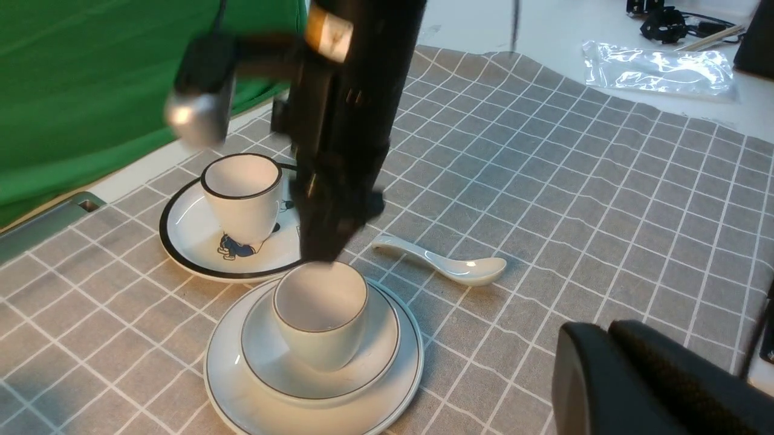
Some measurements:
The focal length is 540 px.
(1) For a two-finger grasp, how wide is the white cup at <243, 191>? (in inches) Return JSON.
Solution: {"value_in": 2.8}
